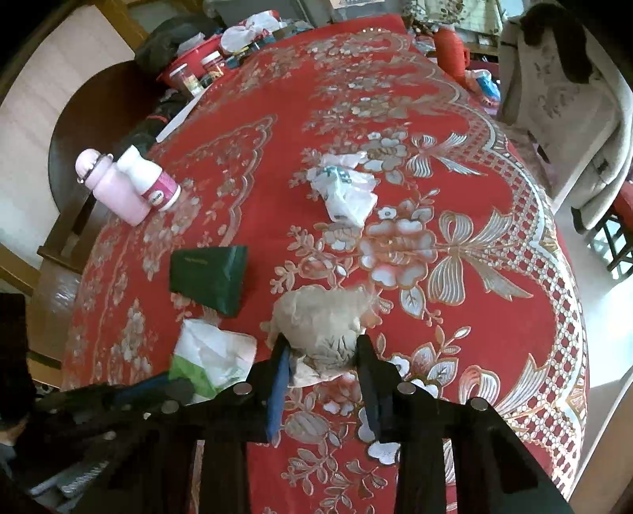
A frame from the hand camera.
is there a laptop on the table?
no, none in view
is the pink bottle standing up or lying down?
lying on its side
Is pixel (138, 286) nearer the camera than the crumpled beige tissue wad near (321, 312), or is it the reverse?
The crumpled beige tissue wad near (321, 312)
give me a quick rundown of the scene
A gripper is over a table with a red floral cloth, with a crumpled pale item near its jaws. A dark green packet, a white and green packet, a crumpled white plastic bag and a couple of bottles are spread across the table. There's a red container of assorted items at the far end and chairs around the table.
In this picture, how far from the camera is the crumpled white bag near (344, 190) (millimeters)?
144 mm
